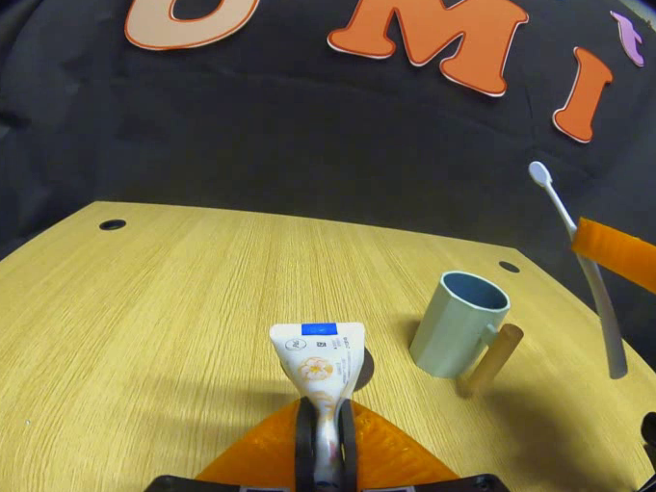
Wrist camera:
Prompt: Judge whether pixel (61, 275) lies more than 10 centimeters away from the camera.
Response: yep

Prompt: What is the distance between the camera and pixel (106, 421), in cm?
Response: 15.6 centimeters

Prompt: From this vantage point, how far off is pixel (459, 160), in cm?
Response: 57.0 centimeters

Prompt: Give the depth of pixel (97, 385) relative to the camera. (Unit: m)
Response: 0.184 meters

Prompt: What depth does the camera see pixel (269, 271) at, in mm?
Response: 433 millimeters

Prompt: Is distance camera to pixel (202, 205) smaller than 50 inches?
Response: yep

